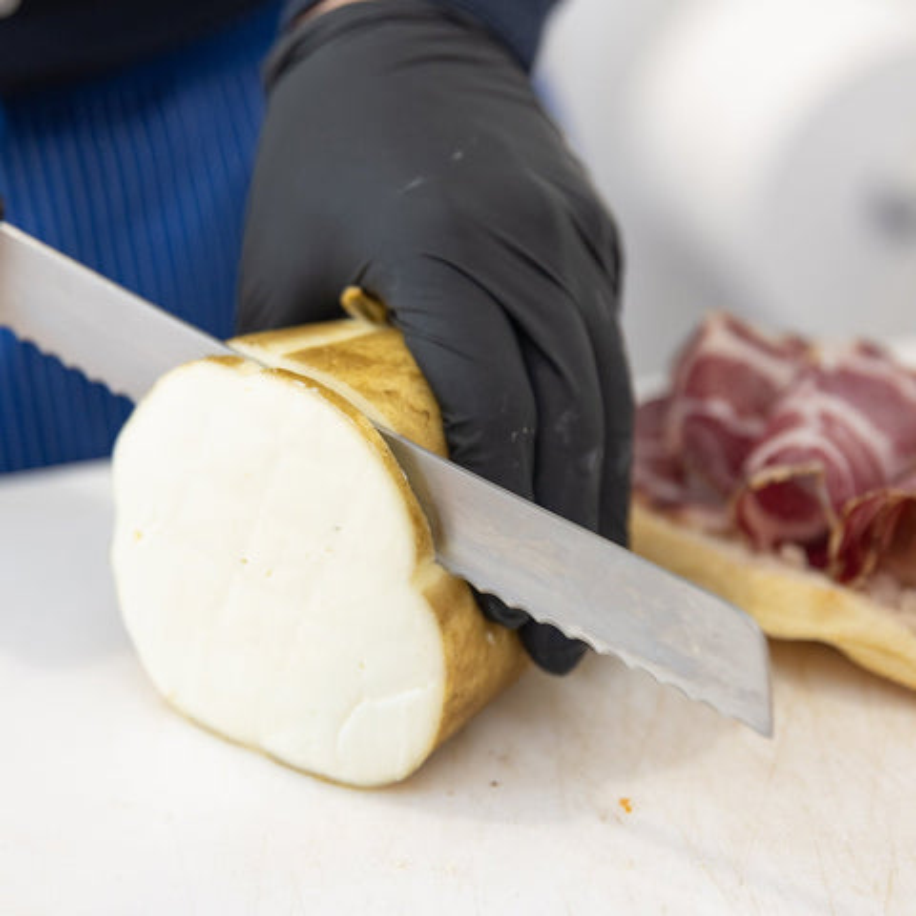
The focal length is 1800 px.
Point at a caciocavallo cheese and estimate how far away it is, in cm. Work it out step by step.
Location: (300, 558)
Edges: (224, 359), (384, 783)
Apparent span = √((384 - 224)² + (783 - 359)²) = 453 px
Actual span ≈ 11.0 cm
Distance from the camera = focal length · actual span / apparent span = 1800 · 11.0 / 453 = 43.7 cm
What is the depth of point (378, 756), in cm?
44.0
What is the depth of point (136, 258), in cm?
63.1
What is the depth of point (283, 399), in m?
0.423
